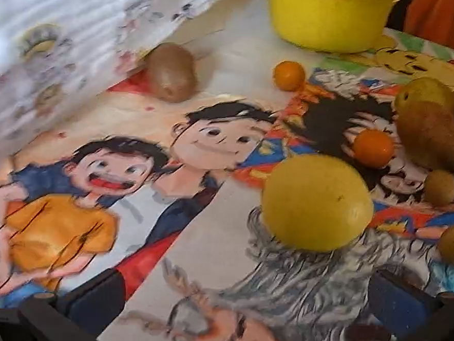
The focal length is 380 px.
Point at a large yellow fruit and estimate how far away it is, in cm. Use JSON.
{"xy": [316, 202], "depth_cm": 19.0}
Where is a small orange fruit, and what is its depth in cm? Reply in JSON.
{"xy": [373, 146], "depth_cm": 28.3}
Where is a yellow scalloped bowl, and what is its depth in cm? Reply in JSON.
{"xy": [333, 21], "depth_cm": 45.2}
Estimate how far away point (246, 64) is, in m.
0.46
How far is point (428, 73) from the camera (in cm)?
49.9
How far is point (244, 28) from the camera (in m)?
0.56
